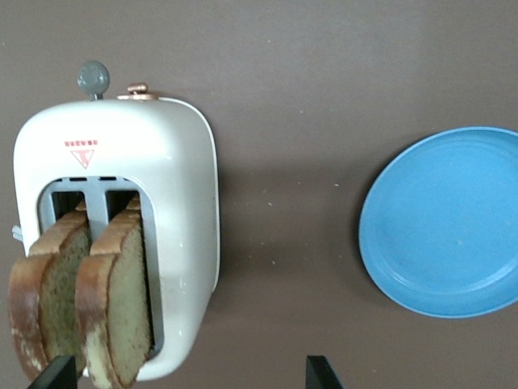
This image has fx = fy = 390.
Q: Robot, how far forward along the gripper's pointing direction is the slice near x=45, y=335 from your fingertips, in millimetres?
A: 67 mm
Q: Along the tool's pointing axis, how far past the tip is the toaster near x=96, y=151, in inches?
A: 4.3 in
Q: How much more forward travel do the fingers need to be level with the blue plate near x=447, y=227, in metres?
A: 0.242 m
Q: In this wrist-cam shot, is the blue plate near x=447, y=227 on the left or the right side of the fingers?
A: right
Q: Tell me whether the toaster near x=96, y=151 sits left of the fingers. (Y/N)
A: Y
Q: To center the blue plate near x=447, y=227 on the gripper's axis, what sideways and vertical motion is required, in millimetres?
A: 249 mm right, 29 mm up
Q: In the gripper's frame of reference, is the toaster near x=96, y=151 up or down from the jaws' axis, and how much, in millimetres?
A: 97 mm up
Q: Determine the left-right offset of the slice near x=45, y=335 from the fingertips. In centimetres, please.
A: 9.3 cm left
